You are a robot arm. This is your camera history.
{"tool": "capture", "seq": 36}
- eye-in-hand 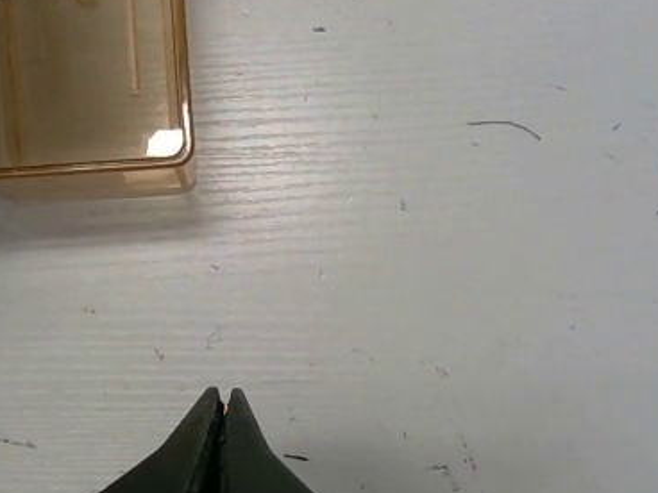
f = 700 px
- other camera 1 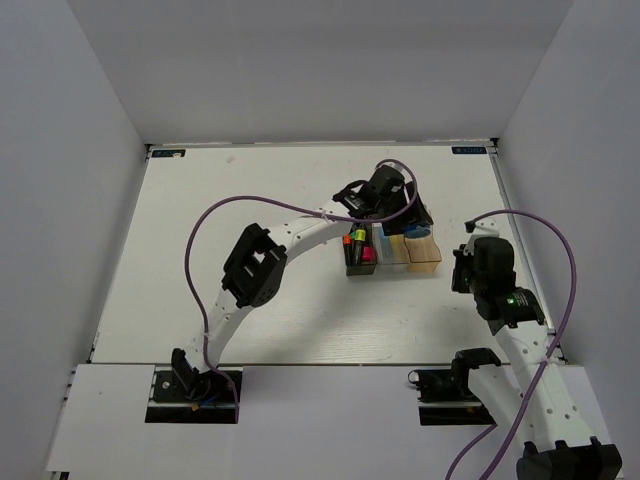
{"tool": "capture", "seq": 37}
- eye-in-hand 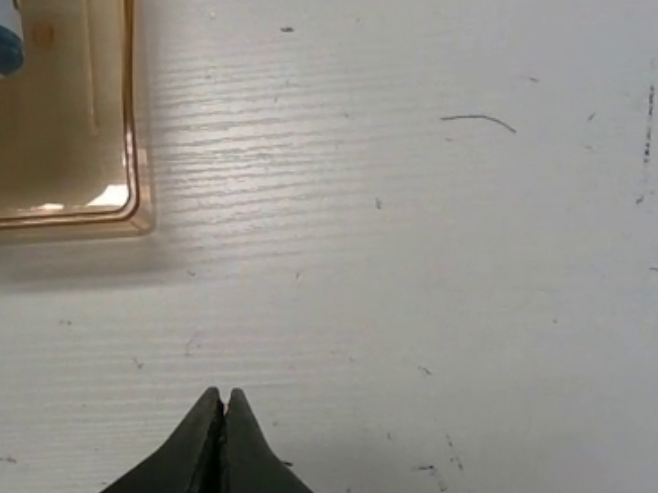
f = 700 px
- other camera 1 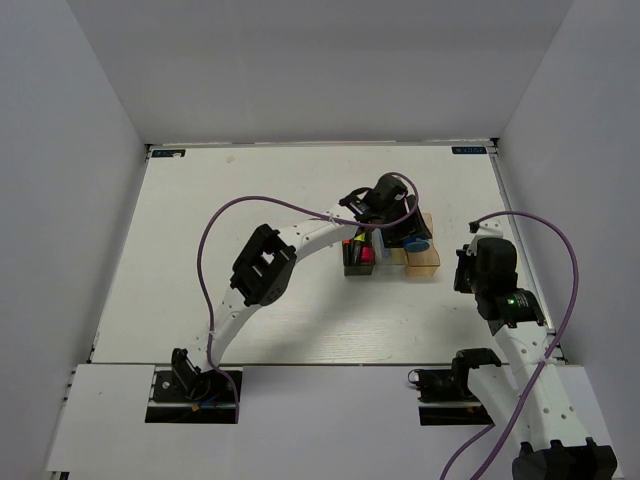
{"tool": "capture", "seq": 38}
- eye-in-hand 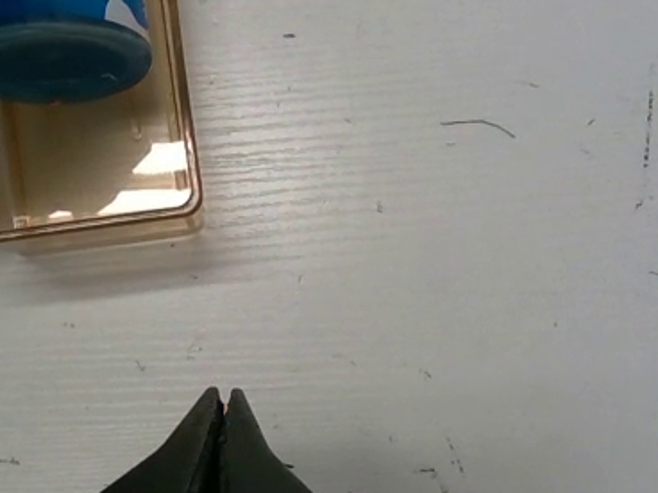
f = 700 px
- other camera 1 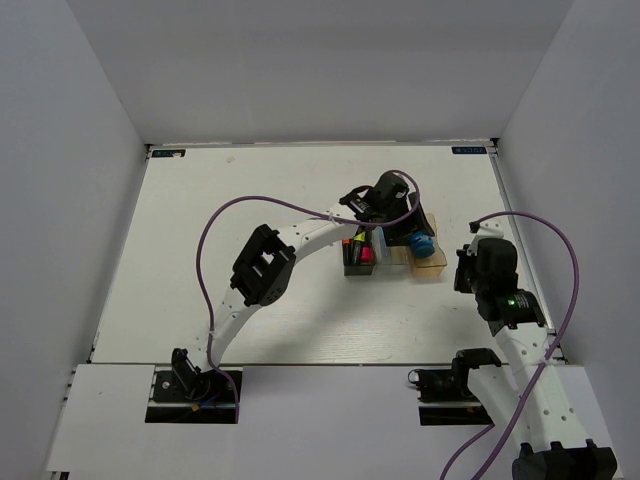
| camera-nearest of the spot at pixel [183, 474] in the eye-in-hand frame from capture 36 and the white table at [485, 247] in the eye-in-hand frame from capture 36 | the spot at pixel [183, 474] in the eye-in-hand frame from capture 36 |
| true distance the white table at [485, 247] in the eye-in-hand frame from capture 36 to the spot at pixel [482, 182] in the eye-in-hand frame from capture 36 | 2.5 centimetres |
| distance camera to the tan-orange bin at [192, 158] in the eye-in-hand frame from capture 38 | 26.7 centimetres |
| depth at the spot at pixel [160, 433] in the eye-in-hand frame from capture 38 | 25.5 centimetres |
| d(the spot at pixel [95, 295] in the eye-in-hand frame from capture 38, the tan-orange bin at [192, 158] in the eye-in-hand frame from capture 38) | 6.4 centimetres |
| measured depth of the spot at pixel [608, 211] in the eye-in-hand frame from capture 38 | 28.3 centimetres |
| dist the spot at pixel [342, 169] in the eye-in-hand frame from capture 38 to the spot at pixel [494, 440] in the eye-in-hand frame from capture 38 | 11.9 centimetres |
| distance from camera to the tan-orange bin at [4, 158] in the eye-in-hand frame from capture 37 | 25.6 centimetres |
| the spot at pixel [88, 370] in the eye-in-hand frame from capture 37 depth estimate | 25.2 centimetres |
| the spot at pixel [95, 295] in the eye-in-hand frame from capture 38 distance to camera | 25.7 centimetres |
